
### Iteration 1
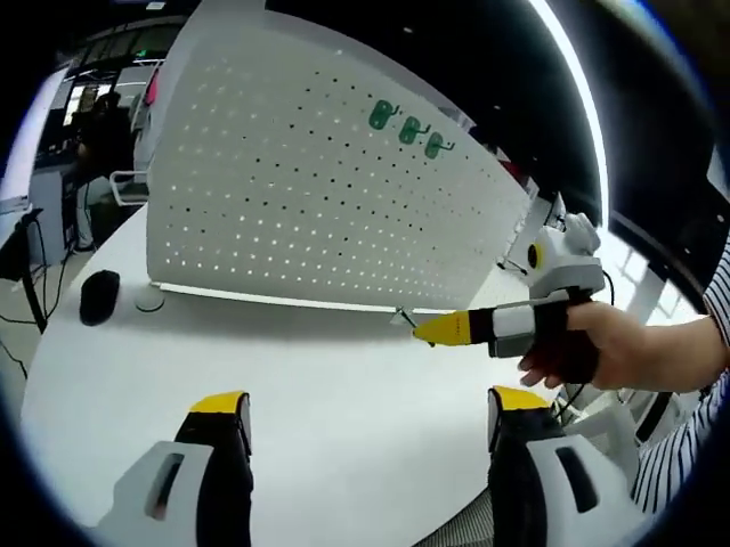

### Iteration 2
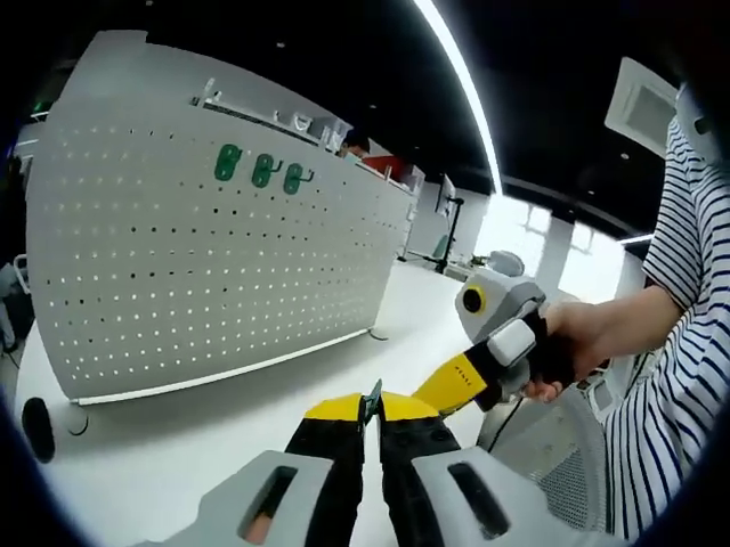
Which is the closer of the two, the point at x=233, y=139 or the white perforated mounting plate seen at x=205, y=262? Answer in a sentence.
Of the point at x=233, y=139 and the white perforated mounting plate seen at x=205, y=262, the camera is closer to the point at x=233, y=139.
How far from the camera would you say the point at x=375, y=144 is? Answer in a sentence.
The camera sees the point at x=375, y=144 at a depth of 3.90 metres.
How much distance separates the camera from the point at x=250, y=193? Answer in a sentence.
The estimated depth of the point at x=250, y=193 from the camera is 0.26 metres.
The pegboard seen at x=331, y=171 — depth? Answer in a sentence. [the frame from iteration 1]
From the lens, the pegboard seen at x=331, y=171 is about 0.29 metres away.
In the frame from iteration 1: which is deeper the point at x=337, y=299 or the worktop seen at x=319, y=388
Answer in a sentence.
Of the point at x=337, y=299 and the worktop seen at x=319, y=388, the camera is farther from the point at x=337, y=299.
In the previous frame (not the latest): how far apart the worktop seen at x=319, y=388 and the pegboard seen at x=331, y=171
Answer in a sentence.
Measured in 3D, the distance from the worktop seen at x=319, y=388 to the pegboard seen at x=331, y=171 is 0.27 metres.
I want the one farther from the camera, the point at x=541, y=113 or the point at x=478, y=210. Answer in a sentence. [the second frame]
Comparing the point at x=478, y=210 and the point at x=541, y=113, the more distant object is the point at x=478, y=210.
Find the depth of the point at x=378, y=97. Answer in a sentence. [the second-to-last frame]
The scene depth at the point at x=378, y=97 is 0.25 metres.
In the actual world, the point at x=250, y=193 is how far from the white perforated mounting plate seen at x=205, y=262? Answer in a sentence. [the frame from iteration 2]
The straight-line distance between the point at x=250, y=193 and the white perforated mounting plate seen at x=205, y=262 is 0.10 metres.
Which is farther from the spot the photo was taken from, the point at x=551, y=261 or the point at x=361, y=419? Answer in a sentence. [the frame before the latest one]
Of the pair the point at x=551, y=261 and the point at x=361, y=419, the one farther out is the point at x=361, y=419.
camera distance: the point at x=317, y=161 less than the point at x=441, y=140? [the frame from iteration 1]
yes
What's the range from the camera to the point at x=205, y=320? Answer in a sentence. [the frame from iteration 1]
Judging by eye, the point at x=205, y=320 is 0.27 metres from the camera.
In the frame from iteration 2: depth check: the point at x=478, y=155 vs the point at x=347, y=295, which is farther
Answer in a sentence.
Out of the point at x=478, y=155 and the point at x=347, y=295, the one further from the camera is the point at x=478, y=155.
